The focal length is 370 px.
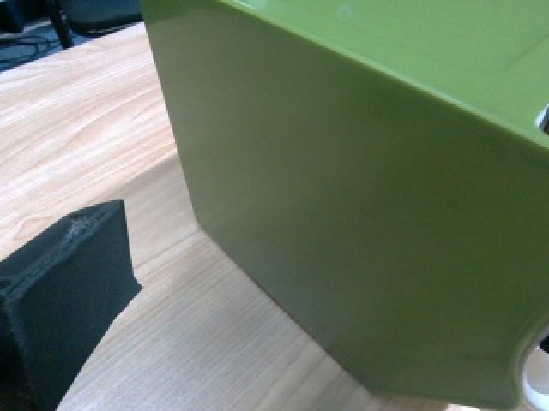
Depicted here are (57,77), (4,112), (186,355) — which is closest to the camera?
(186,355)

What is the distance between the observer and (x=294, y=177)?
94mm

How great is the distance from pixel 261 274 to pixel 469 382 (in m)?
0.099

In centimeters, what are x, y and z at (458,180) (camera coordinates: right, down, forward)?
(3.3, -0.4, 6.6)

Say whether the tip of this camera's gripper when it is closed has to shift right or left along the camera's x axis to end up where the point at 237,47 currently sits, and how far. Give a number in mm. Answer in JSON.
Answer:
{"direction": "left", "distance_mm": 20}

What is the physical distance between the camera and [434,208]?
72 millimetres

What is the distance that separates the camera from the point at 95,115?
0.912ft

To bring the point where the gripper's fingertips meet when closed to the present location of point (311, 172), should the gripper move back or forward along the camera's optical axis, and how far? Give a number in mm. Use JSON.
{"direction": "back", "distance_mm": 26}

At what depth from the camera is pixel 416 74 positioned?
0.066 metres

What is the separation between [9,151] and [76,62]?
0.121m

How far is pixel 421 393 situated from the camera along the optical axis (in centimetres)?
10.9

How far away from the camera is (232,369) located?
0.157m

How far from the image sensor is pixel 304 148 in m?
0.085

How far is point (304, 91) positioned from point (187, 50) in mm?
47

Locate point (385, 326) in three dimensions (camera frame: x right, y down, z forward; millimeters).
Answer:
(29, 32, 98)

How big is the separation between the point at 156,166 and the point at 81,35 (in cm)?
79.3

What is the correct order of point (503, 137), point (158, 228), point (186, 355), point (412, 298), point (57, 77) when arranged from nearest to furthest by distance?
point (503, 137) → point (412, 298) → point (186, 355) → point (158, 228) → point (57, 77)

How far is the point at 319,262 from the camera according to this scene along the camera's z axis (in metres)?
0.107

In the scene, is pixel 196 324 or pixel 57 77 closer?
pixel 196 324

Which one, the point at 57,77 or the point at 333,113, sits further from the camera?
the point at 57,77

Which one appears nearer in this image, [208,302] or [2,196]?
[208,302]

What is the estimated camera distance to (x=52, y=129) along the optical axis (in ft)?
0.880

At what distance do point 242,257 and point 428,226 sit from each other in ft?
0.388

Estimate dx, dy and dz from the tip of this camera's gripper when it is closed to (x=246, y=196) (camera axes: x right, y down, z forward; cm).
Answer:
(-2.1, -1.1, 2.4)

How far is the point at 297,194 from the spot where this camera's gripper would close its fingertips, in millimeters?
20

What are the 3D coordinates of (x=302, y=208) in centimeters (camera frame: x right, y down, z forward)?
(0.7, 0.1, 9.8)

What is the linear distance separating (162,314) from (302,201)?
0.110 m
